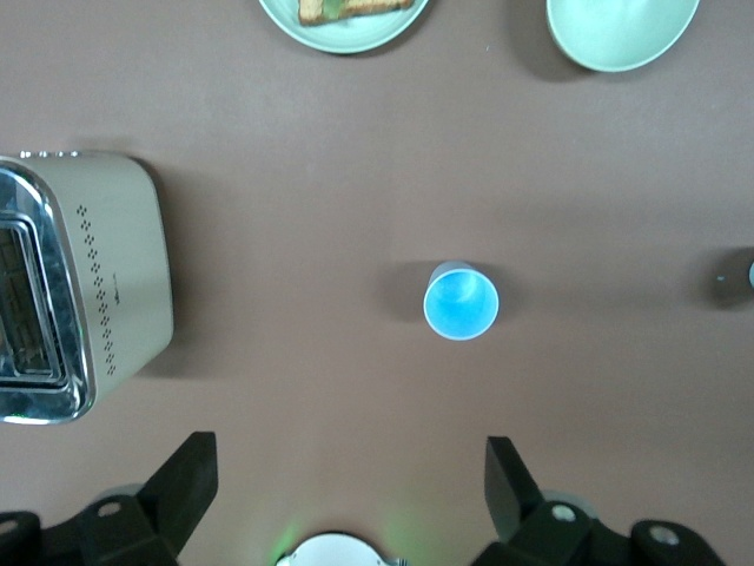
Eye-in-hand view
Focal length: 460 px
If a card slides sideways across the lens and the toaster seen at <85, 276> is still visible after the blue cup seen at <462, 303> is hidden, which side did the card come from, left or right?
right
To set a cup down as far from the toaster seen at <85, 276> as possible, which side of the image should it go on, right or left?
right
